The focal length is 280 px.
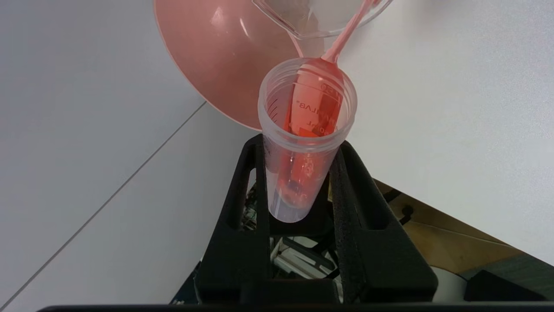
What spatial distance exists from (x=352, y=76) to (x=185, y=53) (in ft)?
0.531

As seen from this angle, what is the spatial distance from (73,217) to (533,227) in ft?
1.654

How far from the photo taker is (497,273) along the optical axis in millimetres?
2226

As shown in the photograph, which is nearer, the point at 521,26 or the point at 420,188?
the point at 521,26

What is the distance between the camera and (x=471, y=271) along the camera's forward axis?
91.25 inches

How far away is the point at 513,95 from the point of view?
0.650ft

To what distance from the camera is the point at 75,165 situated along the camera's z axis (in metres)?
0.303

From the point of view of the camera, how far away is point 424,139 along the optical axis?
0.894 feet

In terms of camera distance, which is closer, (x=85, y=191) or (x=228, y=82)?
(x=228, y=82)

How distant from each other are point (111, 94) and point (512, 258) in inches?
104.26

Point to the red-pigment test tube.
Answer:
(303, 143)

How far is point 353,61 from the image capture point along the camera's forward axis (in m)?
0.250

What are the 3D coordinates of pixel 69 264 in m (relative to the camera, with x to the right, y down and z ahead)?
(-0.263, 0.141, 0.354)

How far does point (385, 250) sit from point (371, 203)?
0.78 inches

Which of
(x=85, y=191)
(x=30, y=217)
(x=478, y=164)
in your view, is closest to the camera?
(x=478, y=164)

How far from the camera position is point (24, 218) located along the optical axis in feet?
0.921

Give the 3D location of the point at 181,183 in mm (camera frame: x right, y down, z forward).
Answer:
(-167, 54, 499)

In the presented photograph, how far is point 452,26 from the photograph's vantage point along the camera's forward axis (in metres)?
0.187
